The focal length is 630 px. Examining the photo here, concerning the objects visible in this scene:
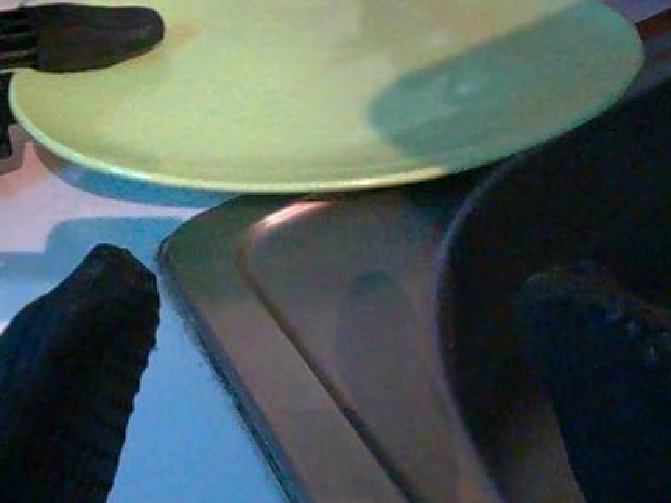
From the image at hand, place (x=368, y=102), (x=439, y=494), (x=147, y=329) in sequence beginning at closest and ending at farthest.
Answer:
(x=147, y=329) → (x=439, y=494) → (x=368, y=102)

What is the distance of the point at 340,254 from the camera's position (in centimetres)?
19.3

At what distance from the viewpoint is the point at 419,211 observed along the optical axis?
7.91 inches

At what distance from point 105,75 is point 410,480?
19.8cm

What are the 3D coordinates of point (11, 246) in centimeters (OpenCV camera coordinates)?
(-12.1, -0.2, 22.9)

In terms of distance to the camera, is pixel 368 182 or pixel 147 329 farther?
pixel 368 182

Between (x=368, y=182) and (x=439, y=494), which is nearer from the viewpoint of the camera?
(x=439, y=494)

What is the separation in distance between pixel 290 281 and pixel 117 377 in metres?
0.10

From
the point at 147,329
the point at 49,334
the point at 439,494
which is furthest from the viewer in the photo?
the point at 439,494

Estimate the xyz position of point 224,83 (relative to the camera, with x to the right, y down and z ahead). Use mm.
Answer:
(-45, -68, 252)

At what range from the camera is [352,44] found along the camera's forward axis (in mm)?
269

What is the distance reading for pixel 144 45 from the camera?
259 millimetres

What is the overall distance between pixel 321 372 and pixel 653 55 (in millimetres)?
176

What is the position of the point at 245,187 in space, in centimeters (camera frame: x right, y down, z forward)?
(-2.8, -2.0, 19.3)

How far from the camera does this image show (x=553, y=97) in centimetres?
21.7

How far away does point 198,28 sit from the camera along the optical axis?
27.8 cm

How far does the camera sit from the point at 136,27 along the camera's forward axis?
0.835 feet

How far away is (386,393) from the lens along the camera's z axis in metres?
0.15

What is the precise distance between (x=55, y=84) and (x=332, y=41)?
0.12 m

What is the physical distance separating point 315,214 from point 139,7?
5.15 inches

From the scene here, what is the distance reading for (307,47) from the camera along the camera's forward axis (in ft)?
0.88

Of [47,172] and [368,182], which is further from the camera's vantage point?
[47,172]

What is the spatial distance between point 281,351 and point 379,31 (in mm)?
166
